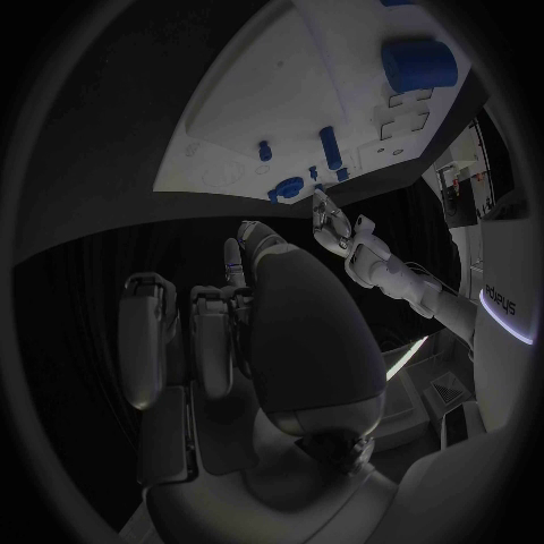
Determine the additional camera distance of pixel x=251, y=180 over pixel x=341, y=110.
A. 21.7 cm B. 14.0 cm C. 9.1 cm
B
Determine the additional camera distance of pixel x=263, y=194 over pixel x=163, y=154.
A. 19.8 cm B. 35.7 cm
A
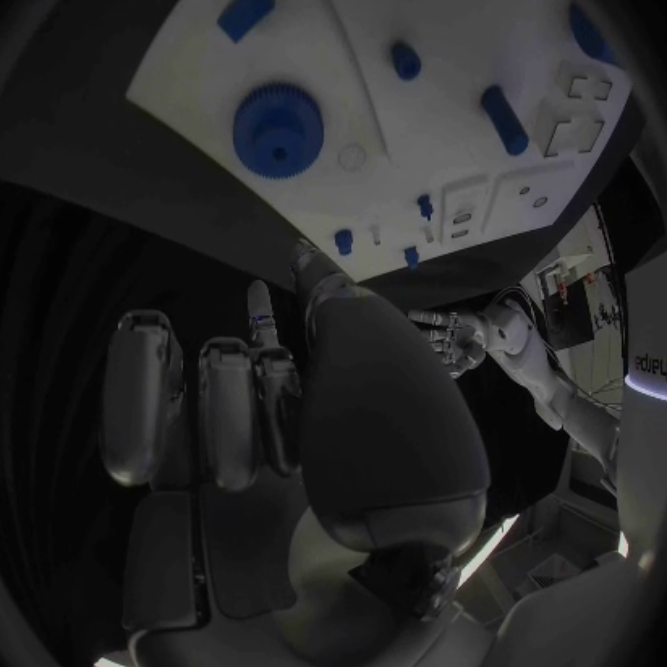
Determine the additional camera distance of pixel x=465, y=292 over pixel x=251, y=220.
A. 53.5 cm B. 26.0 cm C. 37.3 cm
C
Determine the additional camera distance of pixel x=322, y=230 over pixel x=237, y=180.
A. 25.9 cm B. 12.6 cm C. 18.1 cm D. 8.8 cm
D
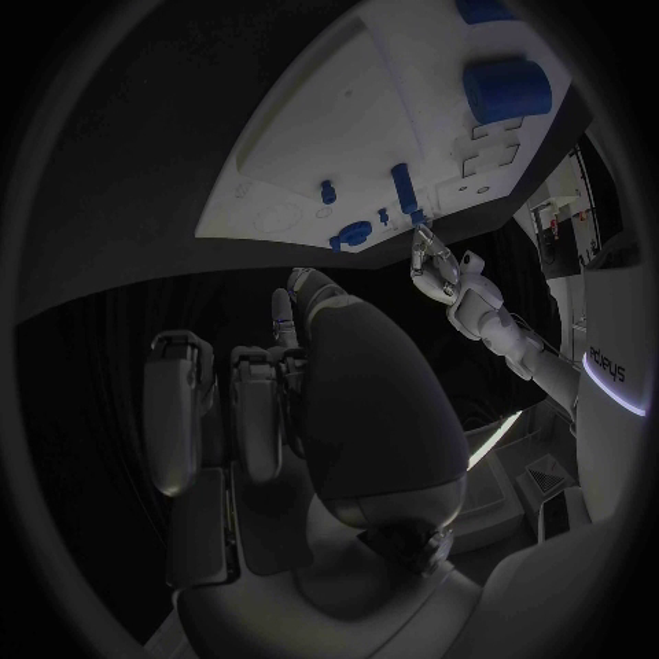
Determine the additional camera distance of pixel x=271, y=188 over pixel x=349, y=154.
A. 0.4 cm B. 1.7 cm C. 3.5 cm D. 0.9 cm
C
Determine the additional camera distance of pixel x=400, y=247 over pixel x=315, y=124.
A. 44.7 cm B. 66.2 cm
A
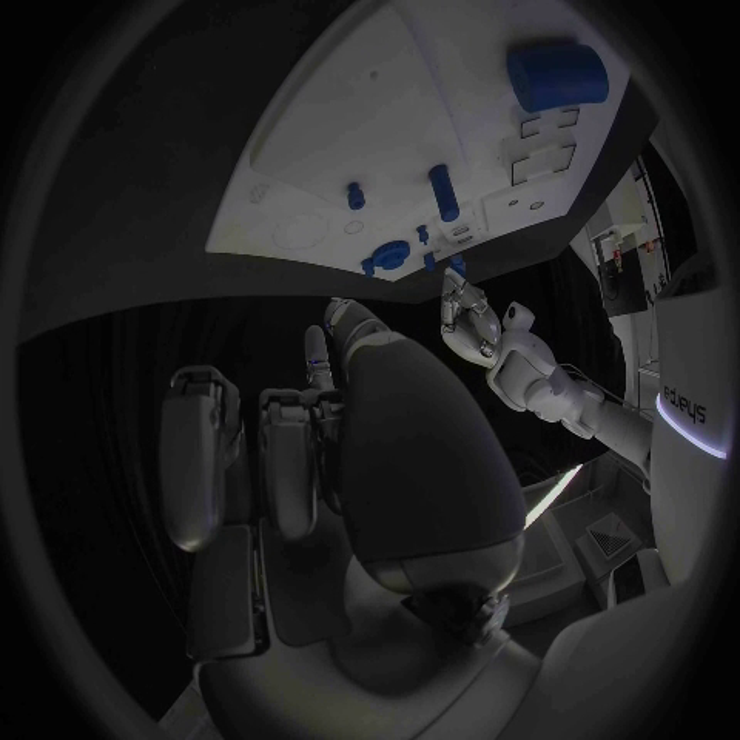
Determine the additional camera distance of pixel x=302, y=272 over pixel x=350, y=187.
A. 7.1 cm B. 16.3 cm C. 10.7 cm
B
Determine the additional camera distance of pixel x=528, y=447 over pixel x=296, y=242.
A. 14.9 cm B. 70.0 cm C. 32.3 cm D. 6.9 cm
B
